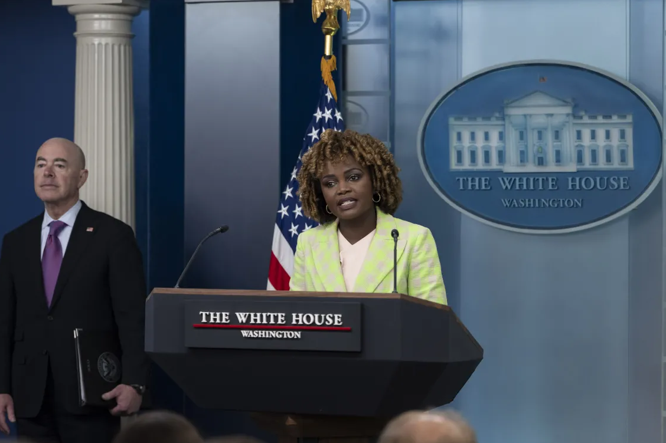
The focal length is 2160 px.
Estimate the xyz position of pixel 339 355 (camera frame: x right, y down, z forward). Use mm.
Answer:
(16, 320, 5151)

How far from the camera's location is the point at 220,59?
9.55 meters

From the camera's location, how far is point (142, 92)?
36.8 feet

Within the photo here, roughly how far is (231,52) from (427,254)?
3.33 metres

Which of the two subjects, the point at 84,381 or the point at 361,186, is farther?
the point at 84,381

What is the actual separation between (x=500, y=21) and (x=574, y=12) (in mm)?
357

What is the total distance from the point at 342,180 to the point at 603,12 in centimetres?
368

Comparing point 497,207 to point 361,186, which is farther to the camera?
point 497,207

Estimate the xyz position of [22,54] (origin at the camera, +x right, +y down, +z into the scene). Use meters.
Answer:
(-1.65, -0.89, 11.45)

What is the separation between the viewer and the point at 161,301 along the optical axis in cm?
541

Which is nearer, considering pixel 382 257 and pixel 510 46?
pixel 382 257

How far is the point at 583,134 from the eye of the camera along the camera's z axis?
9901mm

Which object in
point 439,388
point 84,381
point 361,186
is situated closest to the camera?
point 439,388

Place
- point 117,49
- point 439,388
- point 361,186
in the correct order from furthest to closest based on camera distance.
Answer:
point 117,49 → point 361,186 → point 439,388

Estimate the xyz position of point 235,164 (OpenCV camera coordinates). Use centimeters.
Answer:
(-43, -25, 948)

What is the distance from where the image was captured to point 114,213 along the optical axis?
9.84 m

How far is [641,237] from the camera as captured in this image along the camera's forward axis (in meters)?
9.83

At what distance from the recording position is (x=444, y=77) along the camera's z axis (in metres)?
10.2

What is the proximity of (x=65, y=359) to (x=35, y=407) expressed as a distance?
0.68 ft

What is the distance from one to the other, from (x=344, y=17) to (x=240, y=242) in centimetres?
136

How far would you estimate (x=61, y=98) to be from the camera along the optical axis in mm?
11329

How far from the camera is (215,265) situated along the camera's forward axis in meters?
9.50

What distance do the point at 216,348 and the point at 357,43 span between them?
507 cm
